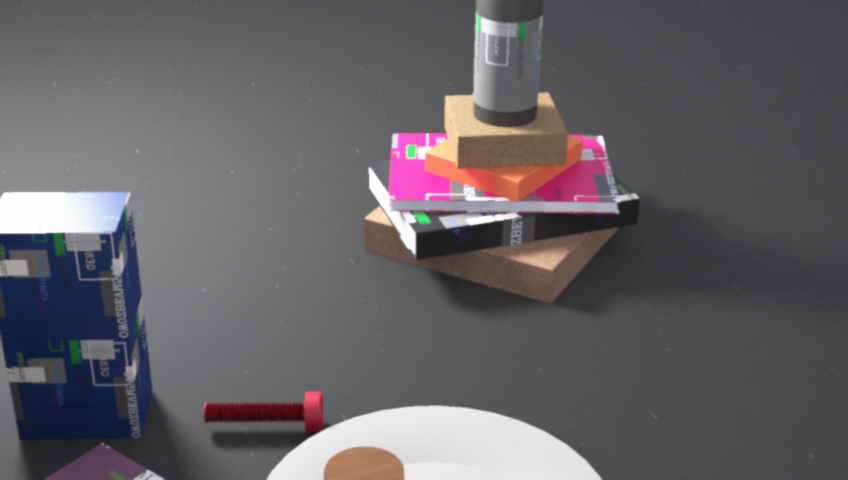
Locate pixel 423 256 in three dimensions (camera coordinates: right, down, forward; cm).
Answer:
(0.0, 1.5, 115.0)

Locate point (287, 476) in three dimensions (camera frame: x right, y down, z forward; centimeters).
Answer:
(-9.7, 16.8, 92.3)

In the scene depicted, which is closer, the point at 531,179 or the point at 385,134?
the point at 531,179

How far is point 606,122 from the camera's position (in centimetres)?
150.0

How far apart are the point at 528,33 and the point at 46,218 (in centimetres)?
45.0

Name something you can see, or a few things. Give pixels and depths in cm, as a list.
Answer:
- box (73,316): 92.7 cm

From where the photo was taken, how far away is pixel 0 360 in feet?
3.513

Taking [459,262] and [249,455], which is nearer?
[249,455]

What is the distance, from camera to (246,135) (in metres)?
1.460

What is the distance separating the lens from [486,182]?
46.19 inches

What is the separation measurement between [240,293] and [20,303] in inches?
10.77

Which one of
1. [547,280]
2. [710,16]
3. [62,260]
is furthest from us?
[710,16]

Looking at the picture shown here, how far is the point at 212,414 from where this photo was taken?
98.1cm

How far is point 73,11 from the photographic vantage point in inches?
71.45

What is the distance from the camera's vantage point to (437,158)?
3.929 ft

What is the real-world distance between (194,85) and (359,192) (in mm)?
353

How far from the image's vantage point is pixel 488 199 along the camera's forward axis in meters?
1.166

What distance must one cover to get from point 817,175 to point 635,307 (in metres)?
0.353
